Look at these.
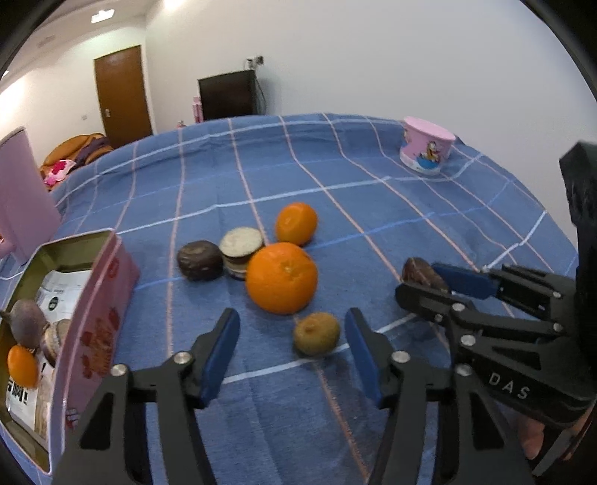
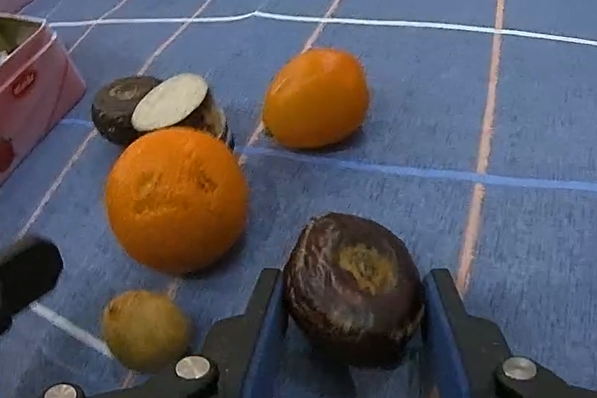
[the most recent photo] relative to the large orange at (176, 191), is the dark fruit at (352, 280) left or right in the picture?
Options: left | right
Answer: right
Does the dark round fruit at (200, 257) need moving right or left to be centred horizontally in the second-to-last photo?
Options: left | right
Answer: right
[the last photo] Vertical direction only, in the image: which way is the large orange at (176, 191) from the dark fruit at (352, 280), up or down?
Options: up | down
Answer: up
